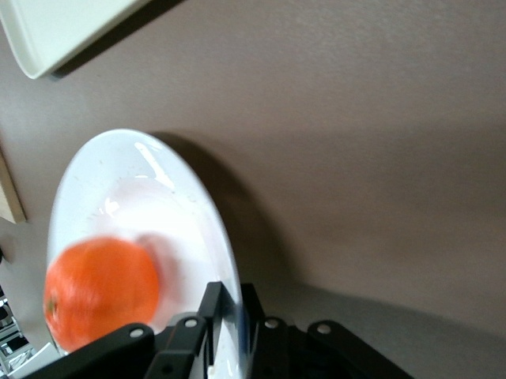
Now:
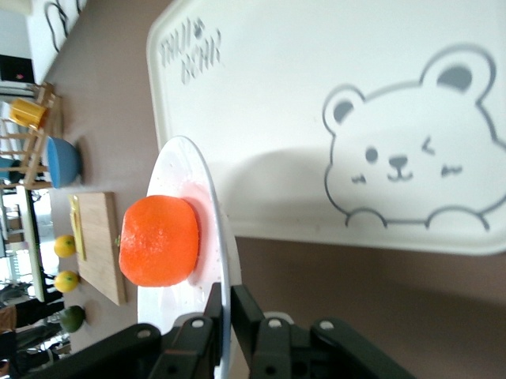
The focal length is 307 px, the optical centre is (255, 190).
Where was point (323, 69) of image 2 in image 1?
out of view
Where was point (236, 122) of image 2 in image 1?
out of view
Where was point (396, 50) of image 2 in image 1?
out of view
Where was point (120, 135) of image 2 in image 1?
out of view
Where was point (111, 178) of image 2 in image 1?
out of view
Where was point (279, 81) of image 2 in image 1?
out of view
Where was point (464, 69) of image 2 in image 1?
out of view
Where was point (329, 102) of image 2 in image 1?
out of view
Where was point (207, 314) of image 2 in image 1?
on the gripper
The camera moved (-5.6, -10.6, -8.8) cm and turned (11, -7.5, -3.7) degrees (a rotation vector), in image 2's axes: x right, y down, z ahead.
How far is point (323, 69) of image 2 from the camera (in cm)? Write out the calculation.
Same point in image 1: out of view, so can't triangulate
Depth by eye: about 22.6 cm
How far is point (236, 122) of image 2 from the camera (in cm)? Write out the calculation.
Same point in image 1: out of view, so can't triangulate
Depth by eye: about 30.6 cm
